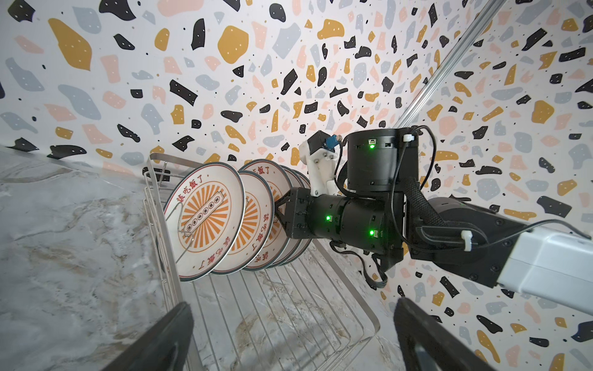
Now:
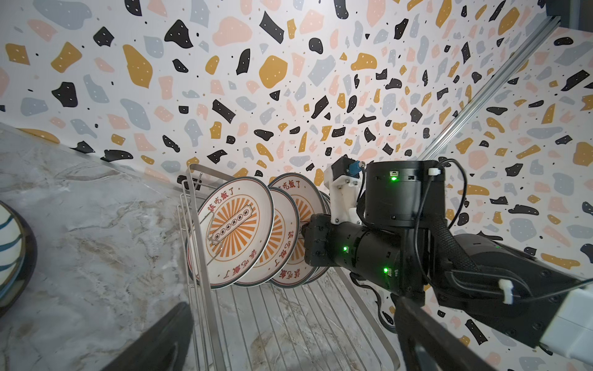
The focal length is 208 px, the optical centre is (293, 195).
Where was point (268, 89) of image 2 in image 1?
[230, 65]
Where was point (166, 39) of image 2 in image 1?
[101, 10]
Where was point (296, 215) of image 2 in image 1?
[271, 197]
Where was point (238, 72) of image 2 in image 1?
[194, 47]
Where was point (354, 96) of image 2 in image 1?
[323, 68]
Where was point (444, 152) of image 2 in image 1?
[416, 121]
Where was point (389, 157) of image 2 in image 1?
[364, 129]
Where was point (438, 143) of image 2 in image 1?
[410, 111]
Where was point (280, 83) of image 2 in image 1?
[243, 57]
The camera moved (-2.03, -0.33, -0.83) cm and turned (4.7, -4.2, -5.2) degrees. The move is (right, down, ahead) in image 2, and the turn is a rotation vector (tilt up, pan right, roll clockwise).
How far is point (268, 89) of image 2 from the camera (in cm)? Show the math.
In image 1: (230, 65)
Lens distortion: small, but non-square pixels can throw off triangulation
Depth ≈ 48.1 cm
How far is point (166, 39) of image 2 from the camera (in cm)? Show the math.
In image 1: (101, 10)
Lens distortion: small, but non-square pixels can throw off triangulation
Depth ≈ 37.2 cm
